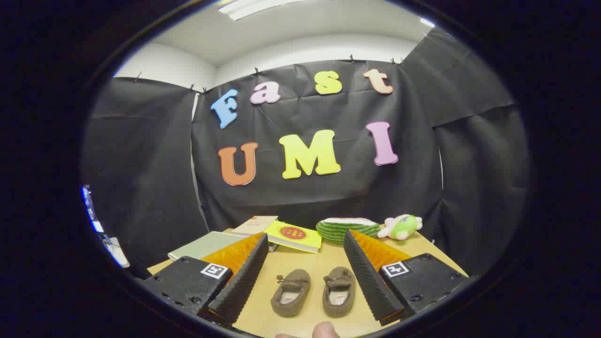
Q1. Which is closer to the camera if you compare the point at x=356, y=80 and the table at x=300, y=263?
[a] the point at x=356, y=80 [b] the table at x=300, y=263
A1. b

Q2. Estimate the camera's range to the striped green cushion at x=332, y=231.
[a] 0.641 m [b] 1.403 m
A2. a

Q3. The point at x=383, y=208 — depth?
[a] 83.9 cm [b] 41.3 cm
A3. a

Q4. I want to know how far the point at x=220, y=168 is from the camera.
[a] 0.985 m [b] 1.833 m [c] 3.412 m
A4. a

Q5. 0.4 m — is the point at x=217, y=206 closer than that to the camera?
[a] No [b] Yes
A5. a

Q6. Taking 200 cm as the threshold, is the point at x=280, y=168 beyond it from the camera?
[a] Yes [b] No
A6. b

